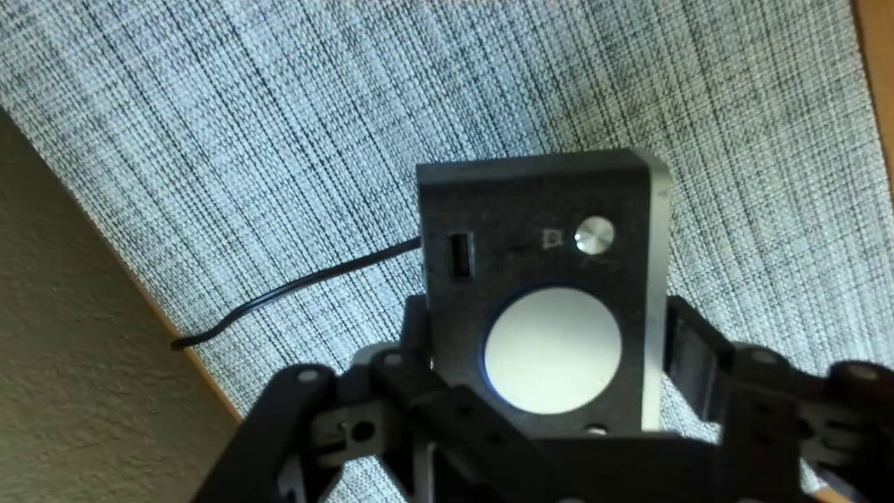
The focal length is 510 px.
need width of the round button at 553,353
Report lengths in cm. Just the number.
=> 3.9
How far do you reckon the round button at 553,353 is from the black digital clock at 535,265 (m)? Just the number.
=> 0.026
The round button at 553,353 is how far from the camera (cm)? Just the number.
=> 14.3
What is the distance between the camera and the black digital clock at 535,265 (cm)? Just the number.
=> 13.8
